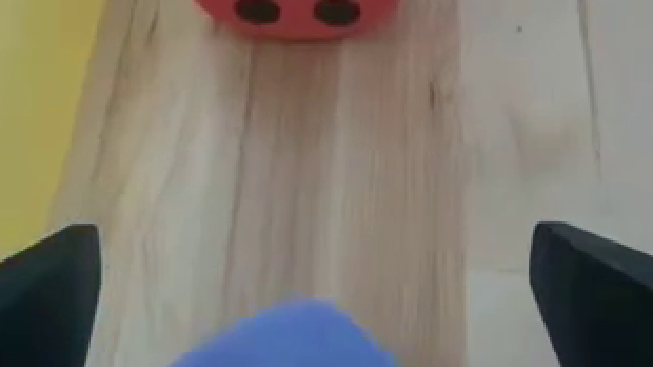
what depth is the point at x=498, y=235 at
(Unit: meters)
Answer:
0.229 m
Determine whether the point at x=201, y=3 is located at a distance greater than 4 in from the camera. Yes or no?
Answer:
yes
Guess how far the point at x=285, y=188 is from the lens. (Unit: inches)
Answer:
9.4 in
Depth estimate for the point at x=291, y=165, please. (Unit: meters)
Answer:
0.241 m
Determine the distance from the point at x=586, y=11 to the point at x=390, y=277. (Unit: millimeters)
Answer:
127 mm
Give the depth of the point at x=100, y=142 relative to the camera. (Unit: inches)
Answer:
9.8 in
